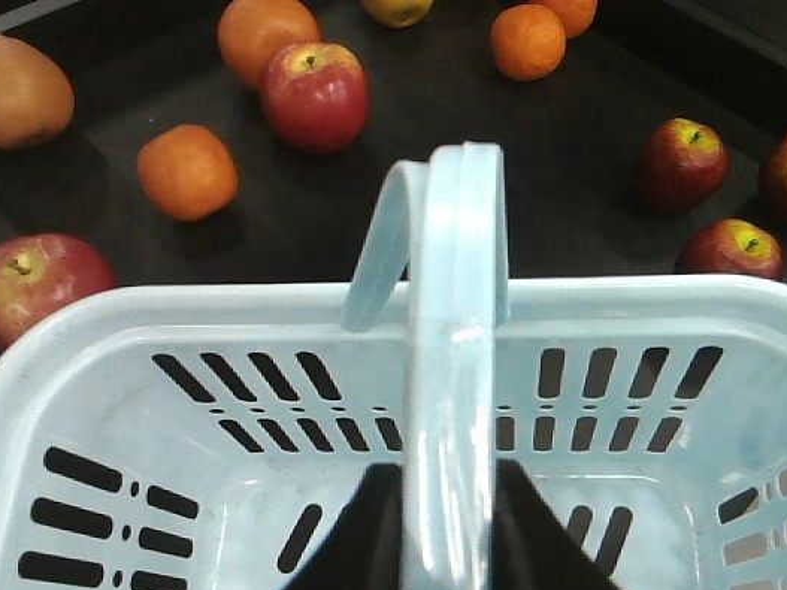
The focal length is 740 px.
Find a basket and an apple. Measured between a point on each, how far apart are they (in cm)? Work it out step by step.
Basket: at (714, 429), depth ≈ 27.8 cm
Apple: at (315, 97), depth ≈ 62.1 cm
Offset across the image ≈ 31.0 cm
Depth offset = 62.1 − 27.8 = 34.3 cm
Straight-line distance = √(offset across the image² + depth offset²) = √(31.0² + 34.3²) = 46.2 cm
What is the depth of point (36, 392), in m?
0.239
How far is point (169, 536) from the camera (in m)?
0.316
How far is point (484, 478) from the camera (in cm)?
10.3
